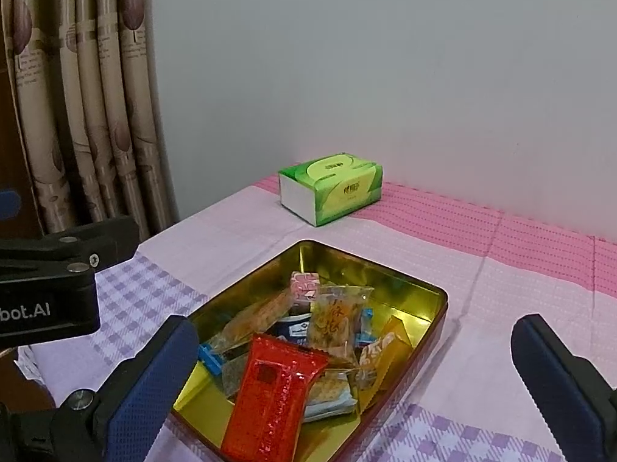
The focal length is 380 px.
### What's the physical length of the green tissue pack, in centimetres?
16.0 cm or so.

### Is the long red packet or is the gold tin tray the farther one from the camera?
My answer is the gold tin tray.

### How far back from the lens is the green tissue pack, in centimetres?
That's 51.3 cm.

